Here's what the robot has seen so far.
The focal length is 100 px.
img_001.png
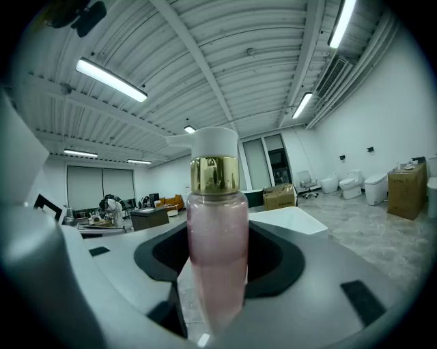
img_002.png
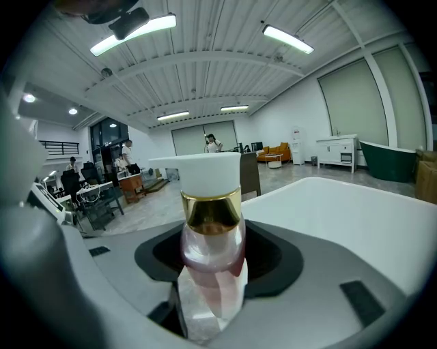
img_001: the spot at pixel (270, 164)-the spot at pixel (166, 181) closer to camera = The spot at pixel (270, 164).
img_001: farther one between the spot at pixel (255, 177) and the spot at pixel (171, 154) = The spot at pixel (171, 154).
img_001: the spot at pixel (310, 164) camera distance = 3.3 m.
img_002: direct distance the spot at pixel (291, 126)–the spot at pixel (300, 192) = 3.8 m.
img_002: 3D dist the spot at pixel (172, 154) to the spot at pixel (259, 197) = 5.0 m.
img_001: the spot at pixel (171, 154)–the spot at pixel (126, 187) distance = 2.9 m.
